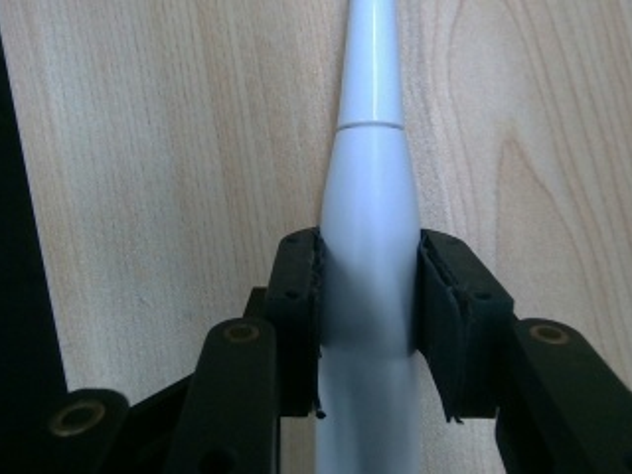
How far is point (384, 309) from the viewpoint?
0.293 feet

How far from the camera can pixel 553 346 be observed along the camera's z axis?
0.065 metres

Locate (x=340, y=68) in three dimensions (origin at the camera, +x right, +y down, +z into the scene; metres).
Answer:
(0.007, -0.045, 0.113)

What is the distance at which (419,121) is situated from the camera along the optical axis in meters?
0.113

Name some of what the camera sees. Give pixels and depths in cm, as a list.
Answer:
- handle (370,265): 8.9 cm

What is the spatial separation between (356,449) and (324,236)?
0.152ft

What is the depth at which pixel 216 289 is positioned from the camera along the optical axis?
4.58 inches

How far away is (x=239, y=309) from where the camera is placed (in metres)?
0.116

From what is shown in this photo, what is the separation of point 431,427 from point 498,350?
48mm

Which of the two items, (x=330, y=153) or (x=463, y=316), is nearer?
(x=463, y=316)

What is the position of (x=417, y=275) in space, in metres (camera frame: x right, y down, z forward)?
(0.022, 0.008, 0.093)

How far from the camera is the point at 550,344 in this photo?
66 mm

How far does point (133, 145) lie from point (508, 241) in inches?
4.08

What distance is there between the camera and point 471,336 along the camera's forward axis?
0.072 m

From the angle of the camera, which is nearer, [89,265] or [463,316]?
[463,316]

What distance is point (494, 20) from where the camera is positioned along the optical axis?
11.1cm

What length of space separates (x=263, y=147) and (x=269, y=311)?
0.181 ft
